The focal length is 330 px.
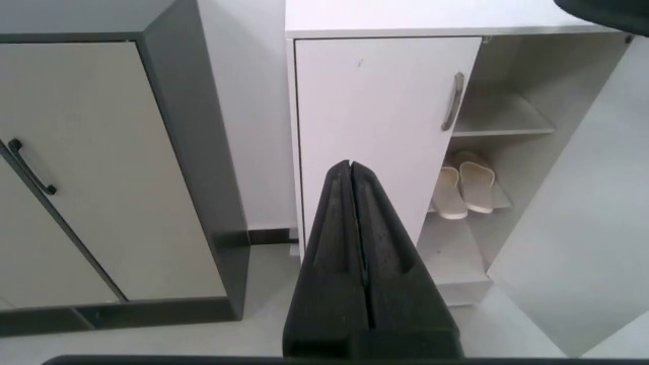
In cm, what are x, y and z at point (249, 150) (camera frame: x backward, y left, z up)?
(-90.0, 19.1, 10.0)

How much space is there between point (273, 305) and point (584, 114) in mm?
882

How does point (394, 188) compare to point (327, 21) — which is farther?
point (394, 188)

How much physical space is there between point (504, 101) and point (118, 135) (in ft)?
2.46

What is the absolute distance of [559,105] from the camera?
639 mm

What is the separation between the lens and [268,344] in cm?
92.7

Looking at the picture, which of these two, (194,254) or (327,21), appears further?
(194,254)

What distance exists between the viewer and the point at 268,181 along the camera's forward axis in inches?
38.70

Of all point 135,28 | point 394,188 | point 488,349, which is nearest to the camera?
point 135,28

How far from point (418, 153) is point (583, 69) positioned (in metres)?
0.33

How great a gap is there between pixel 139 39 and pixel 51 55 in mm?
111

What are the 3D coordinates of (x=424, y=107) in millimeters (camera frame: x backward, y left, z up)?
(-506, -156, 121)

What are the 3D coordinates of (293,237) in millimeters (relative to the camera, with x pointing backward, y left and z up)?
(-1150, 95, -171)

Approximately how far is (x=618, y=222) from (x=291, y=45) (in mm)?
610

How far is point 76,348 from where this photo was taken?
35.15 inches

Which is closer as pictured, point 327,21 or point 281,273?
point 327,21

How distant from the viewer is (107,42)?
0.41 metres

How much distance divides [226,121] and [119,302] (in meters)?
0.53

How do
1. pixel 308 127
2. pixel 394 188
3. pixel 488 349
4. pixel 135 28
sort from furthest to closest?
pixel 488 349 → pixel 394 188 → pixel 308 127 → pixel 135 28

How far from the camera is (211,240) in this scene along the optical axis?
0.69 meters

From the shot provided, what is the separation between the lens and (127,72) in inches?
16.92

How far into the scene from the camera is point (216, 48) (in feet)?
2.33

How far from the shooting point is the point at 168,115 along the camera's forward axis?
19.05 inches
